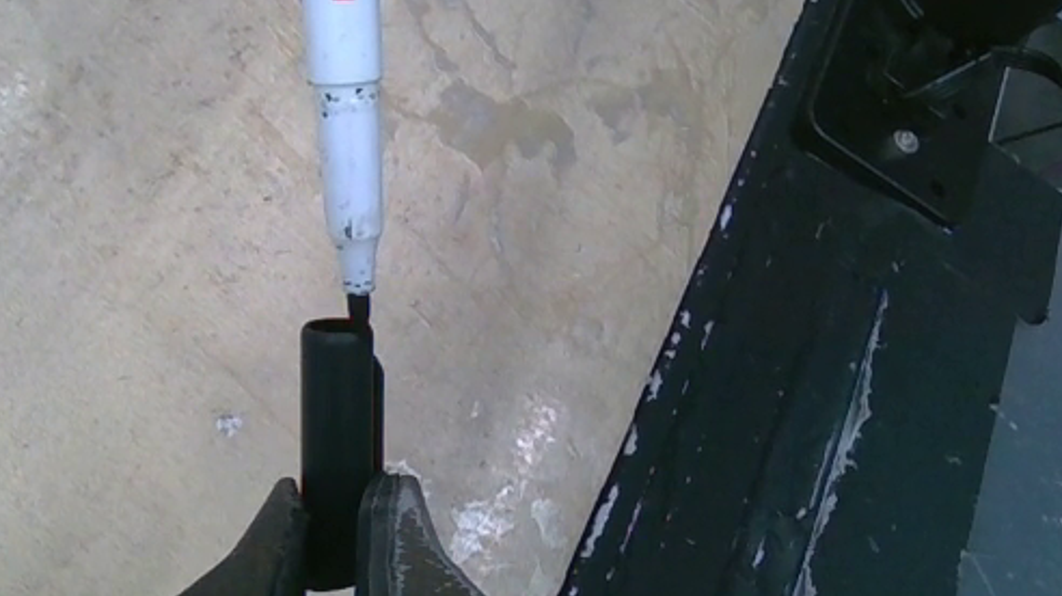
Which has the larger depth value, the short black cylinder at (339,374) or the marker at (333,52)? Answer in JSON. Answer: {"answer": "short black cylinder"}
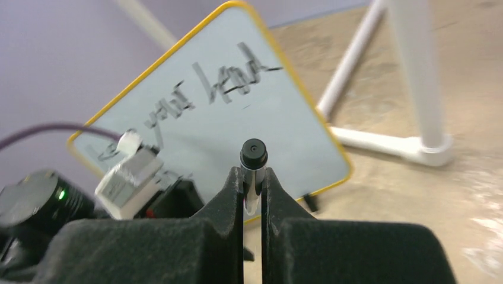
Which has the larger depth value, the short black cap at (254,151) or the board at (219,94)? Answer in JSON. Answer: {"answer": "board"}
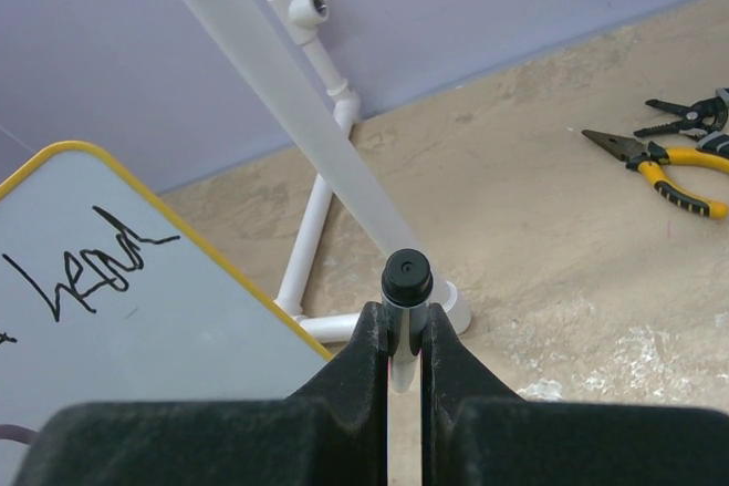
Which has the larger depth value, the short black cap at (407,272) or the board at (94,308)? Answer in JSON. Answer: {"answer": "board"}
